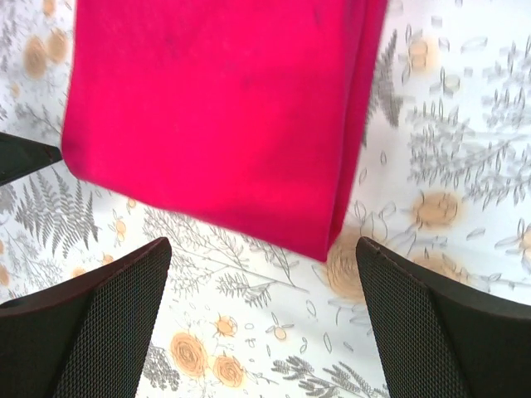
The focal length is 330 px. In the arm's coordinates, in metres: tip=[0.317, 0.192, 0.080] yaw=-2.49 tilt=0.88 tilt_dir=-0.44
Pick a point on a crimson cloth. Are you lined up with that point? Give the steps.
Crimson cloth: at (216, 111)
Where the gripper would land if lowered straight down: (298, 229)
Offset right in the picture ≈ -0.052 m
Offset up in the picture ≈ 0.067 m
Picture right, in the arm's axes = (cos(yaw), sin(yaw)) = (cos(-2.49), sin(-2.49)) = (-0.795, -0.606)
Picture up, in the arm's axes = (-sin(yaw), cos(yaw)) = (0.606, -0.795)
Move = offset right × picture right + offset up × picture up = -0.052 × (-0.795, -0.606) + 0.067 × (0.606, -0.795) = (0.082, -0.022) m
Target = tip + move = (0.317, 0.192) + (0.082, -0.022) = (0.399, 0.170) m
Distance to move = √(0.082² + (-0.022)²) = 0.085 m
Lined up (within 0.02 m)? 0.085 ≥ 0.02, so no
